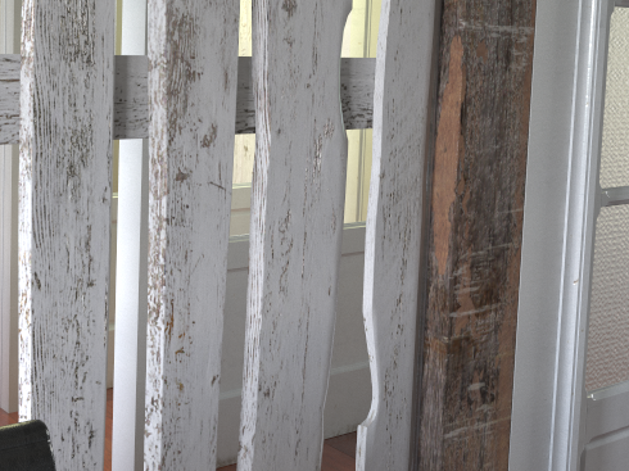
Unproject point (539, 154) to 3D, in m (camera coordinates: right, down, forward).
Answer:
(0.42, -0.15, 2.07)

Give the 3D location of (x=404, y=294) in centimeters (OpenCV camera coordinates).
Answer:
(16, 10, 199)

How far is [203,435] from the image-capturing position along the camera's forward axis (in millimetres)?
1794

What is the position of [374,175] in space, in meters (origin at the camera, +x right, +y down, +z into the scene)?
(0.10, -0.10, 1.91)

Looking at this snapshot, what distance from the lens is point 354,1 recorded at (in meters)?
4.97

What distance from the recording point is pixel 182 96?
1657 millimetres

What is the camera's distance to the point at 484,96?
6.44 feet

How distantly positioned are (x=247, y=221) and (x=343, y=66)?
112 inches

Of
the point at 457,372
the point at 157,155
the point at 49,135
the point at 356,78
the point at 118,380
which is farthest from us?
the point at 118,380

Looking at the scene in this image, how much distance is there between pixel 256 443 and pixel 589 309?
0.82 metres

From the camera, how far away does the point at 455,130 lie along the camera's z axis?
194cm

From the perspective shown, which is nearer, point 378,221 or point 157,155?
point 157,155

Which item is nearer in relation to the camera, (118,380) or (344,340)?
(118,380)

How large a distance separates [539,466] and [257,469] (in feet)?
2.11

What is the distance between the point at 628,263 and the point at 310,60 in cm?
97

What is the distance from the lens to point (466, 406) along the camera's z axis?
6.81 feet

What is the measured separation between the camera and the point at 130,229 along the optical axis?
3326 mm

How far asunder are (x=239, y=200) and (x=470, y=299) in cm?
266

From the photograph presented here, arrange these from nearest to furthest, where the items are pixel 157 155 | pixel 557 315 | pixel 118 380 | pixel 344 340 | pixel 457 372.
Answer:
pixel 157 155, pixel 457 372, pixel 557 315, pixel 118 380, pixel 344 340

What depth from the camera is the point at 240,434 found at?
73.1 inches

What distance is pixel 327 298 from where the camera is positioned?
1892mm

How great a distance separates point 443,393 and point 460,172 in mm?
394

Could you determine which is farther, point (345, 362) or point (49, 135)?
point (345, 362)
